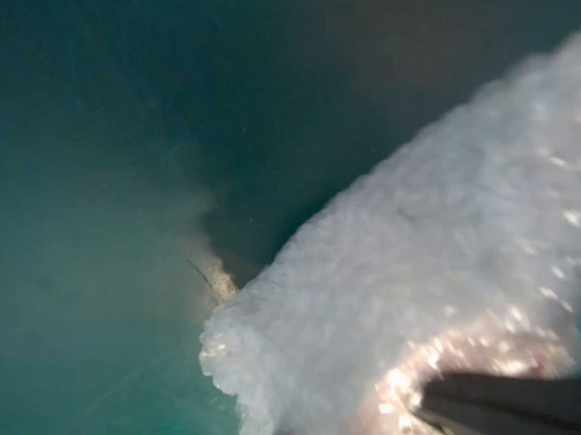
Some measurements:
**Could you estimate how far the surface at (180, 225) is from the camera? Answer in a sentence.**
Looking through the camera, the surface at (180, 225) is about 13.0 centimetres away.

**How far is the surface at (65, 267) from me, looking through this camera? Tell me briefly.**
The depth at the surface at (65, 267) is 13.0 centimetres.

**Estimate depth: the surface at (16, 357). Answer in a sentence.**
The estimated depth of the surface at (16, 357) from the camera is 14.4 centimetres.

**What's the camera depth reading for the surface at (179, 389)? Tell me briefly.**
The depth of the surface at (179, 389) is 16.9 centimetres.

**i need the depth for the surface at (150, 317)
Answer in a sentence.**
Measured from the camera, the surface at (150, 317) is 14.6 centimetres away.

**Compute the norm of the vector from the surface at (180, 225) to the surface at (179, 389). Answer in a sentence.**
Measured point to point, the surface at (180, 225) and the surface at (179, 389) are 10.0 centimetres apart.

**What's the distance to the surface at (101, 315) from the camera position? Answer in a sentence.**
The surface at (101, 315) has a depth from the camera of 14.2 centimetres.

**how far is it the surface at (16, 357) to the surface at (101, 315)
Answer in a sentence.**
The surface at (101, 315) lies at a distance from the surface at (16, 357) of about 4.2 centimetres.

